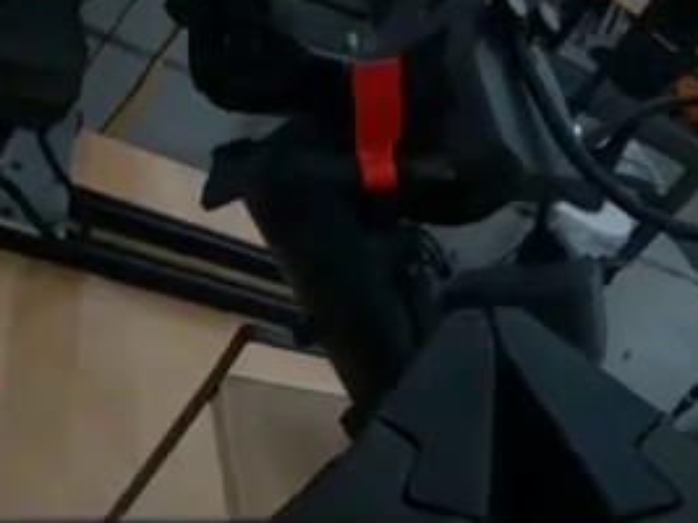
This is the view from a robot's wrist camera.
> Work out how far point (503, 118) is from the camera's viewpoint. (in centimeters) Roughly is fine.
Maybe 27 centimeters.
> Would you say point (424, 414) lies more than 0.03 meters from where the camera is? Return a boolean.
true
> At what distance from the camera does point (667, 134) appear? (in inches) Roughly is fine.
Approximately 112 inches.
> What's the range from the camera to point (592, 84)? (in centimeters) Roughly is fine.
Maybe 175 centimeters.
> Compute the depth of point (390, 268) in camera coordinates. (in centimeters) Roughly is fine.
Roughly 32 centimeters.
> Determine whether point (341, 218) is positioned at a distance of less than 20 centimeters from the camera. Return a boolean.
false
